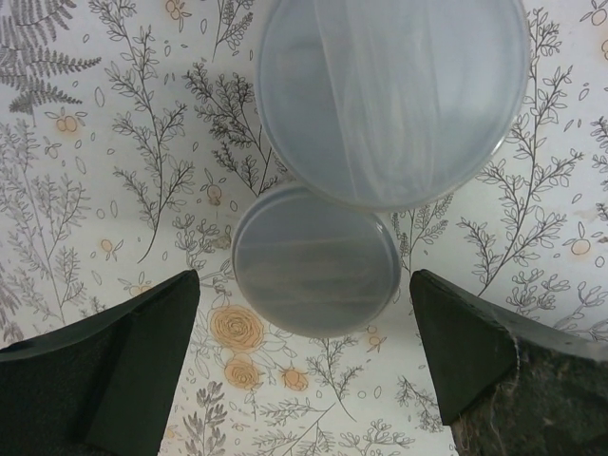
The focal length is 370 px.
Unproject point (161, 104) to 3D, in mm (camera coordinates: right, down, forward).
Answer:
(-80, -70, 203)

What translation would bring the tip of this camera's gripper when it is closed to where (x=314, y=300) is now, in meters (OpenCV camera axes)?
(0.004, 0.009, 0.002)

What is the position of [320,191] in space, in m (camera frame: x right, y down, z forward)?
(0.004, -0.013, 0.118)

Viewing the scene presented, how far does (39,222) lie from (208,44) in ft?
0.558

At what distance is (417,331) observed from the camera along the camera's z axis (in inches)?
9.09

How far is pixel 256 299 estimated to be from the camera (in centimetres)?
15.6

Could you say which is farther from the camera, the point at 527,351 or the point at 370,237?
the point at 370,237

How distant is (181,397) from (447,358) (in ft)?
0.806

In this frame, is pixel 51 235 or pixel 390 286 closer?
pixel 390 286

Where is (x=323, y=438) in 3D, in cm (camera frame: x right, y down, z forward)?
(1.2, 15.7, 28.2)

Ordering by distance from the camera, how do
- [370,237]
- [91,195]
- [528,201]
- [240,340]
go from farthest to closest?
[240,340]
[91,195]
[528,201]
[370,237]

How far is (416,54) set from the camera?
3.81 inches

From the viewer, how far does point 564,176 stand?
0.598 ft

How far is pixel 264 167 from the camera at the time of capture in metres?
0.207

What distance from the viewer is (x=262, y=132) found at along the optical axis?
0.656 ft

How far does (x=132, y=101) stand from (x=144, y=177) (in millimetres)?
43

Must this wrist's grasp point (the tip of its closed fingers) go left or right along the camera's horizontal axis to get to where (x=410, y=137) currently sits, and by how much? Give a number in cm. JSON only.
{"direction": "right", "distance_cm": 3.0}

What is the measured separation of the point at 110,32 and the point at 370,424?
0.970ft

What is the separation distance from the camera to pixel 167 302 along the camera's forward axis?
0.381 ft

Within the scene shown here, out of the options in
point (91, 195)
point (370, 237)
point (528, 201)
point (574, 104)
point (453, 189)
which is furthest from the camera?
point (91, 195)

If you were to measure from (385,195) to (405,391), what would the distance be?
0.618ft

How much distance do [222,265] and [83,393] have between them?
0.539 ft

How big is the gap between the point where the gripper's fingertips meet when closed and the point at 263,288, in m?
0.018

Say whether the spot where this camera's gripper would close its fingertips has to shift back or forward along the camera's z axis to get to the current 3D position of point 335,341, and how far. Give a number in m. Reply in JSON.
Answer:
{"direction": "forward", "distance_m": 0.095}

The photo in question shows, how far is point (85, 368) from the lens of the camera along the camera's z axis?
73 mm

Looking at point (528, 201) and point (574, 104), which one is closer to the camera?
point (574, 104)

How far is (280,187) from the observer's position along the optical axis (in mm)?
138
